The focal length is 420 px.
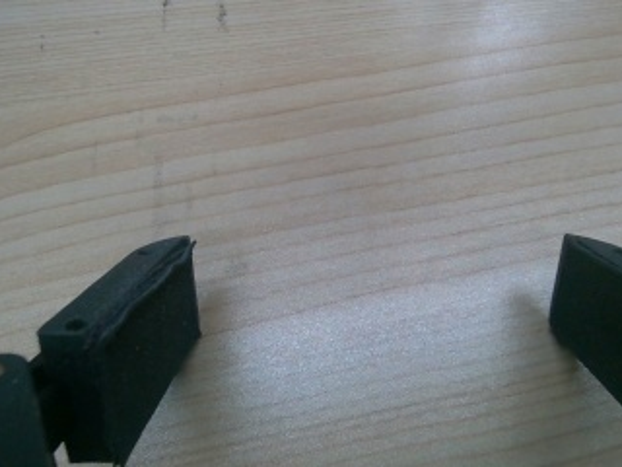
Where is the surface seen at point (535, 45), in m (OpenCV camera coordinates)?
(0.079, -0.066, 0.143)

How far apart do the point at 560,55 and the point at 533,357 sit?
10.6 centimetres

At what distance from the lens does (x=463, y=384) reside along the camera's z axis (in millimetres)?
97

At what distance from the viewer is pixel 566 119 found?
130mm

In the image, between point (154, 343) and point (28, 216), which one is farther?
point (28, 216)

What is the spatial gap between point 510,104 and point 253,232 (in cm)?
9.2

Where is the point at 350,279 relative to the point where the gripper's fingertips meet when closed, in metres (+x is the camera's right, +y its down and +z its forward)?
(-0.005, 0.005, -0.004)

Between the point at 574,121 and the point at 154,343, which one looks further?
the point at 574,121

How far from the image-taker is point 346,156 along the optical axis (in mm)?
125

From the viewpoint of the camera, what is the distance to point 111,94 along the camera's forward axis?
13.9cm

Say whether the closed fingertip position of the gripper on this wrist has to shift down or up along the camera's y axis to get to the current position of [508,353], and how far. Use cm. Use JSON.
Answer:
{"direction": "down", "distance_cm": 2.3}

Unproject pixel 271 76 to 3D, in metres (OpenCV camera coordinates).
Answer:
(-0.013, -0.052, 0.140)

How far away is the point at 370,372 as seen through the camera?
9.8 centimetres

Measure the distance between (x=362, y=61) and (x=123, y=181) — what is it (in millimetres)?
86

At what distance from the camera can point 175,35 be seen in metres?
0.151

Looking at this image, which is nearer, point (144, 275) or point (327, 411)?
point (144, 275)

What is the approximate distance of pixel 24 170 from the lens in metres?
0.127

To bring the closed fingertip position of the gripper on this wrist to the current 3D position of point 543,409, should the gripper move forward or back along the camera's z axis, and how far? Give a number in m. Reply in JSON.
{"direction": "back", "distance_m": 0.018}

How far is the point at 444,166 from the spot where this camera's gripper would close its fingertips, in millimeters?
37

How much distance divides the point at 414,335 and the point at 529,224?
4.7cm

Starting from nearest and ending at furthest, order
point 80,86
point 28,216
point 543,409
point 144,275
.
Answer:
1. point 144,275
2. point 543,409
3. point 28,216
4. point 80,86

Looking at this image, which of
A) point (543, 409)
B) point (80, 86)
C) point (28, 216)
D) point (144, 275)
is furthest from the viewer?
point (80, 86)

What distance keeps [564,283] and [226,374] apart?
7.8 cm

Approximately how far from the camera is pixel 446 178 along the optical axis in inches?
4.76

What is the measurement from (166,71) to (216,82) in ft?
0.061

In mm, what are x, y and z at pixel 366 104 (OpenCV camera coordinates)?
(18, -41, 134)

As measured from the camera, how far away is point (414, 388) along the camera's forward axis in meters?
0.097
